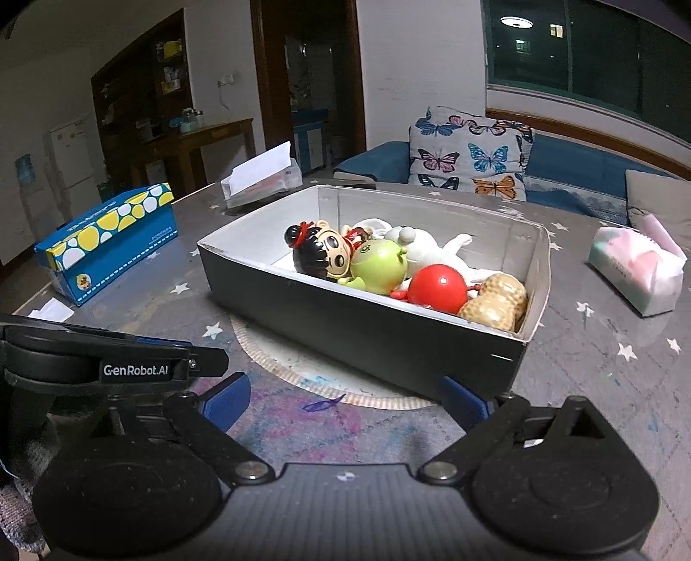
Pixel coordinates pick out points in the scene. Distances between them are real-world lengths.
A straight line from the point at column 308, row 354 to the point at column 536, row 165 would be 70.7 inches long.
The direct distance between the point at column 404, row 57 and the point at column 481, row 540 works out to 85.3 inches.
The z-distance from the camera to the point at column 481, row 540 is 1.4 inches.
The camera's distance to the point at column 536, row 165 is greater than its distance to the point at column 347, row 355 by 47.9 inches.
